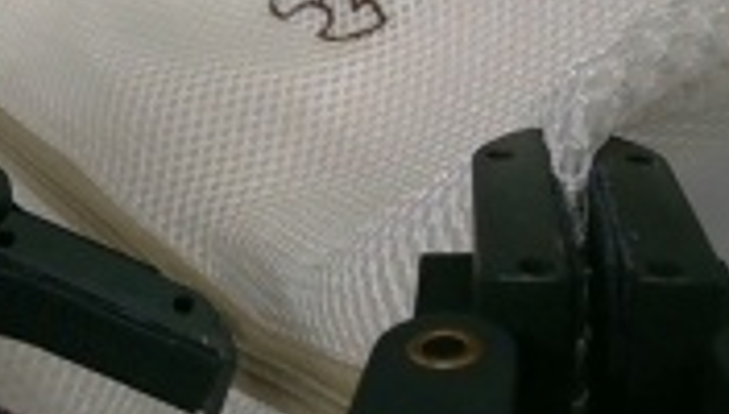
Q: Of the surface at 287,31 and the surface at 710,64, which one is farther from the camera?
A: surface at 287,31
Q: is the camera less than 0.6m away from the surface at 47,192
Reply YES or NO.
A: YES
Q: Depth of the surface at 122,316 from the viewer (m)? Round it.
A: 0.14
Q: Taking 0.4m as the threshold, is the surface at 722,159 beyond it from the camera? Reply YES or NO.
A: NO
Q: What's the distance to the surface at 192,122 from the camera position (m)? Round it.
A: 0.24
